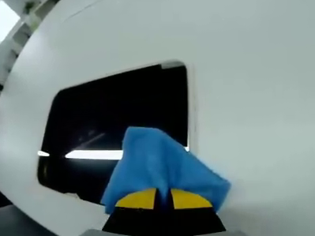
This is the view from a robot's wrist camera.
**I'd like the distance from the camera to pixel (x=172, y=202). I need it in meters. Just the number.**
0.091

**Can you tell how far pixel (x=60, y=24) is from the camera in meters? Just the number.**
0.460

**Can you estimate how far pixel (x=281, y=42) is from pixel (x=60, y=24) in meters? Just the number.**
0.640

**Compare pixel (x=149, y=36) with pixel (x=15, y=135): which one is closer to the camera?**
pixel (x=149, y=36)

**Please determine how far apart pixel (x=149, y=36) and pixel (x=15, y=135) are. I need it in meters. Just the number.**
0.373

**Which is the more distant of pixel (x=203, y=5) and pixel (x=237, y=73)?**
pixel (x=203, y=5)

